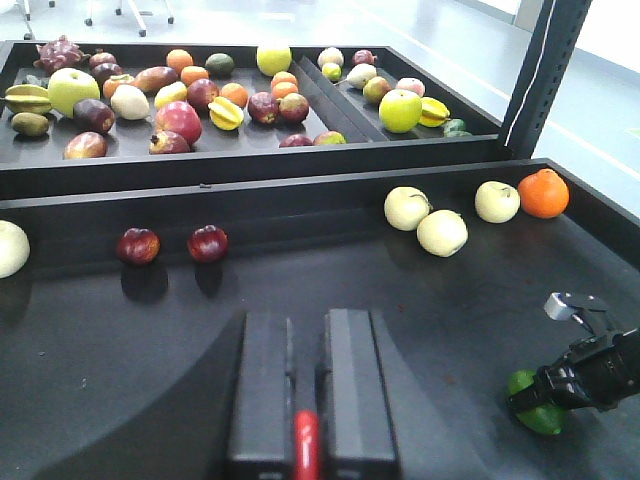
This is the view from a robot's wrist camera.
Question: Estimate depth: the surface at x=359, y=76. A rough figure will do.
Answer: roughly 145 centimeters

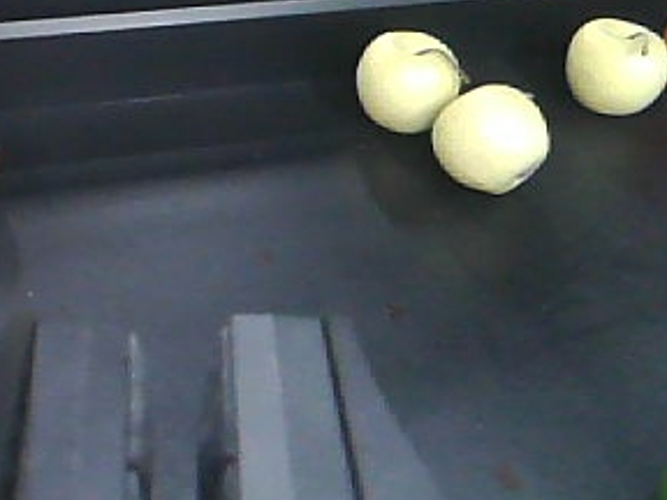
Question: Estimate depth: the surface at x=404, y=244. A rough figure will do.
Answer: roughly 83 centimeters

